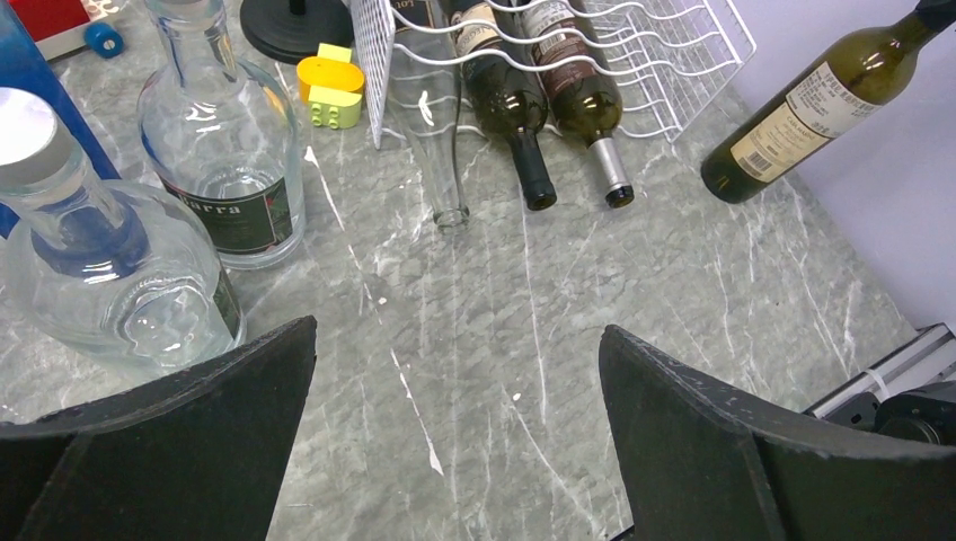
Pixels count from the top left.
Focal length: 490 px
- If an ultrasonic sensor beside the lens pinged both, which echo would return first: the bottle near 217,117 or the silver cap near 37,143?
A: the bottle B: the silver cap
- B
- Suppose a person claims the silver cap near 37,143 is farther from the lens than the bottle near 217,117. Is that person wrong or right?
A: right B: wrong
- B
